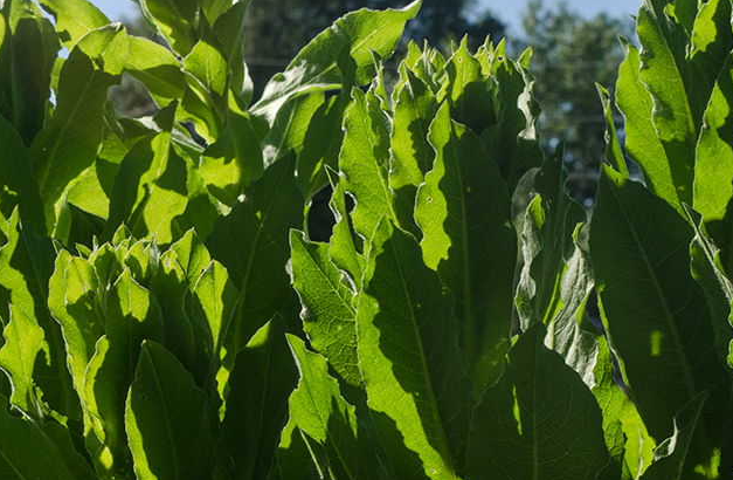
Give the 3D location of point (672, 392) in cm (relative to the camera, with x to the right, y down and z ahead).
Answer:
(23, 12, 95)

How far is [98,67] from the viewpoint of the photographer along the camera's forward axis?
1092 mm

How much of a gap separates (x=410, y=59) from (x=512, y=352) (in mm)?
269

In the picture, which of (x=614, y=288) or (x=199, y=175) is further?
(x=199, y=175)

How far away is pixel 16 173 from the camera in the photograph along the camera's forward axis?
104 centimetres

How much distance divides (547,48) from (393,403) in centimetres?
5568

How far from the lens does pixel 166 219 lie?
3.71 feet

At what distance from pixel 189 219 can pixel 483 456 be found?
1.56 feet

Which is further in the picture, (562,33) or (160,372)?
(562,33)

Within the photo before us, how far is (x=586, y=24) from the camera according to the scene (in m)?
56.4

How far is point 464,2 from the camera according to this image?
5283 centimetres

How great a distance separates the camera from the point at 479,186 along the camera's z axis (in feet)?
2.74

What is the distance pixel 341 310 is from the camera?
879mm

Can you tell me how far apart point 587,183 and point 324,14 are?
1397 centimetres

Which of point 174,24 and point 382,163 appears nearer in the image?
point 382,163

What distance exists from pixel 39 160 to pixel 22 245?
0.45 ft

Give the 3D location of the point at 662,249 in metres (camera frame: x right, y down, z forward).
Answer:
(0.23, 0.01, 0.94)

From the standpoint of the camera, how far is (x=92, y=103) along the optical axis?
1093 millimetres

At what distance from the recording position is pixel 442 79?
3.03ft

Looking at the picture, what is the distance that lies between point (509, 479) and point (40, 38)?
64cm

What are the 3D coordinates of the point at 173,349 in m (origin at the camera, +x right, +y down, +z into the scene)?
(-0.14, 0.08, 0.91)

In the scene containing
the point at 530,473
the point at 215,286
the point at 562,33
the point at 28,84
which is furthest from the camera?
the point at 562,33

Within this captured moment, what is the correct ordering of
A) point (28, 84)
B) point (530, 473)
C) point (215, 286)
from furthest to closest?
point (28, 84)
point (215, 286)
point (530, 473)
